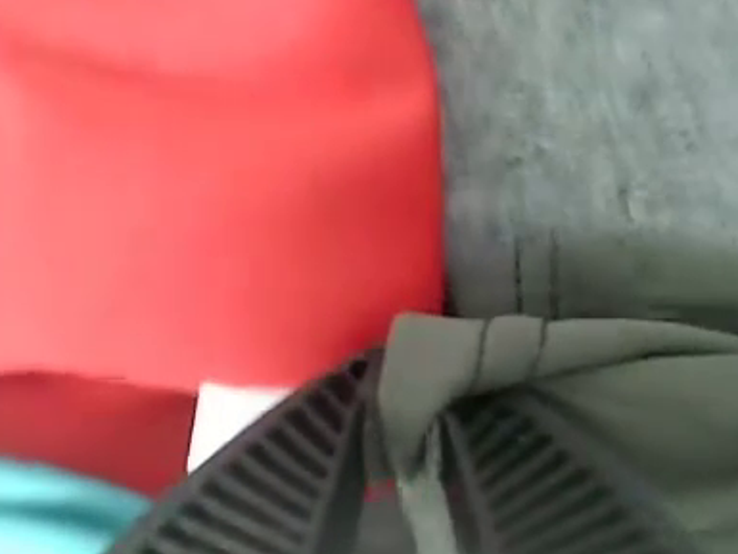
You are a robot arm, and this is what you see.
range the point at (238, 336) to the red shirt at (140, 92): 3.9 cm
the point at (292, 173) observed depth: 13.1 cm
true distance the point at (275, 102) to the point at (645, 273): 7.0 cm
